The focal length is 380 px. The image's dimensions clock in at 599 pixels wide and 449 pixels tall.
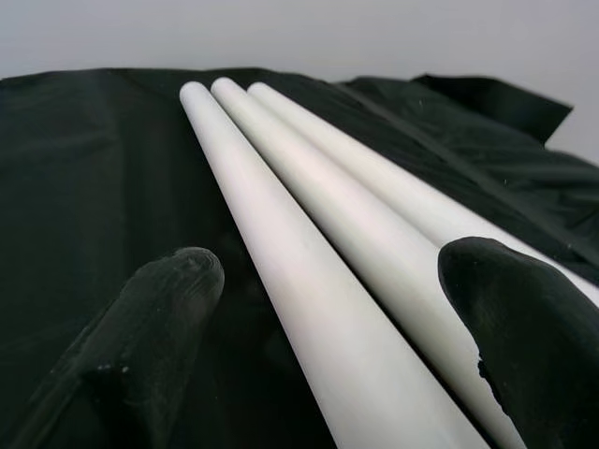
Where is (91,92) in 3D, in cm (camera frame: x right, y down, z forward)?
(-16.5, -9.9, 30.0)

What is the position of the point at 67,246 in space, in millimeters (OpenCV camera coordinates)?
(-101, 13, 165)

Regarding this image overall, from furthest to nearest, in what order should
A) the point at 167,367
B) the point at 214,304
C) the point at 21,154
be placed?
the point at 21,154, the point at 214,304, the point at 167,367

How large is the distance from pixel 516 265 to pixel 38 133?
0.899 feet

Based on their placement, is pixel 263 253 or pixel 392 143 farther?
pixel 392 143

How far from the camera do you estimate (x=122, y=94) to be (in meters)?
0.305

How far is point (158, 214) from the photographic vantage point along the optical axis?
0.624ft

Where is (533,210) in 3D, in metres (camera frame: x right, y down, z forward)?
(0.148, -0.005, 0.243)

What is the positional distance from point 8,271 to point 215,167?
10.0 centimetres

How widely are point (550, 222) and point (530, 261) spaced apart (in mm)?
191

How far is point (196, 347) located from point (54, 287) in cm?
9.4

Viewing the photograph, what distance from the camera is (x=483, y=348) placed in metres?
0.083

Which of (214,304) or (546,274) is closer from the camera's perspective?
(546,274)

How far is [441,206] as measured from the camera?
186 millimetres

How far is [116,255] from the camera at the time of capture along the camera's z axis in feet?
0.536

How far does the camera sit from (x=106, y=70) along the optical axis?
338 millimetres

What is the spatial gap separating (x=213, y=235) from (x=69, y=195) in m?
0.078

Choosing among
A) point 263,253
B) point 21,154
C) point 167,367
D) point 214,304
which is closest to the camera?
point 167,367

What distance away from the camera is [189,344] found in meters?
0.078

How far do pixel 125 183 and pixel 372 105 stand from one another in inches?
9.68

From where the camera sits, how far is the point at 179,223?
0.189 metres

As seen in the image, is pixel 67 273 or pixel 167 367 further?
pixel 67 273

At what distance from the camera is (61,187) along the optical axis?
0.198 metres
